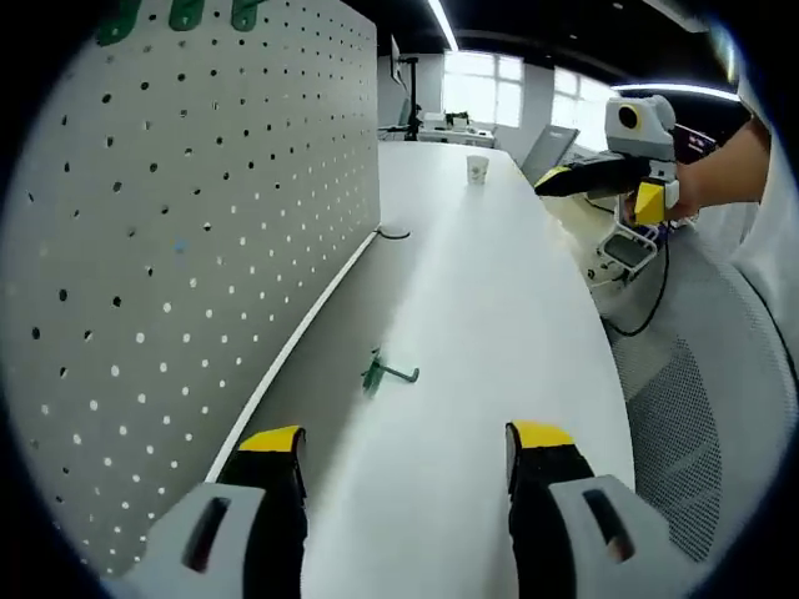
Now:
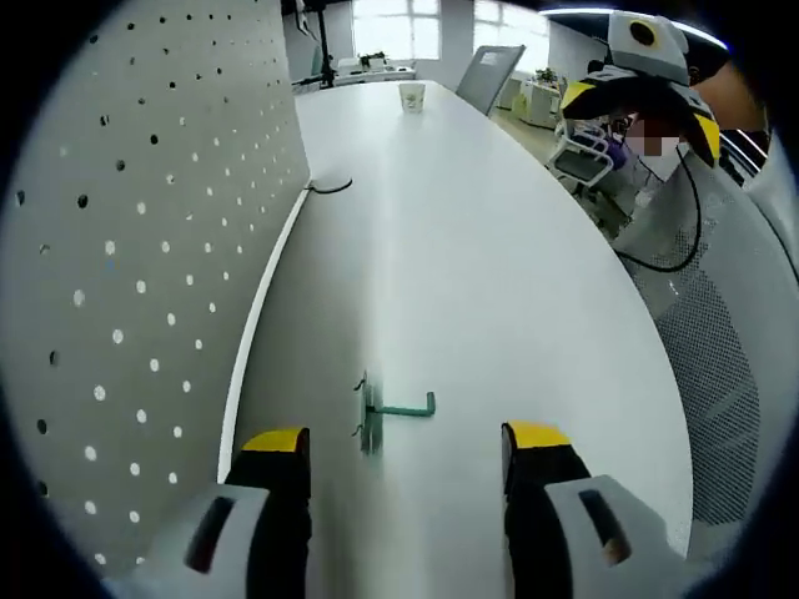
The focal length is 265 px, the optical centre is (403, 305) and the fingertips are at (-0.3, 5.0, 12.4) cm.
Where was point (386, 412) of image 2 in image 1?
[386, 370]
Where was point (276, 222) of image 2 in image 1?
[339, 252]
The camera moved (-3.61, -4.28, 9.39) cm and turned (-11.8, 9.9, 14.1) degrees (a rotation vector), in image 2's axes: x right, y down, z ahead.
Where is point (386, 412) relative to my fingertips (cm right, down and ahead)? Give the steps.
Match in image 1: (386, 370)
Lens distortion: small
With the camera's turn undone = (386, 370) rotated by (11.8, -9.9, -14.1) degrees = (350, 323)
Shift in y = 323 - 412 = -89 px
Pixels from centre = 323 - 305 = 18 px
Depth = (focal length × move down - pixels from centre × move ahead) / shift = (265 × (-4.28) - 18 × 9.39) / (-89) = (-1134.2 - 169.02) / (-89) = -1303.22 / (-89) = 14.6 cm
Right of the camera ≈ -1.0 cm
Down from the camera ≈ 6.3 cm
From the fingertips = (right, down, depth) - fingertips = (-1.0, 6.3, 14.6) - (-0.3, 5.0, 12.4) = (-0.7, 1.3, 2.2) cm
Between the fingers? no
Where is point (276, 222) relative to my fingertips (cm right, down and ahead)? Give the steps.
Match in image 1: (339, 252)
Lens distortion: too large to triangulate
Depth ≈ 22.2 cm
Right of the camera ≈ -12.1 cm
Down from the camera ≈ -7.8 cm
From the fingertips = (right, down, depth) - fingertips = (-12.1, -7.8, 22.2) - (-0.3, 5.0, 12.4) = (-11.8, -12.8, 9.8) cm
Between the fingers? no
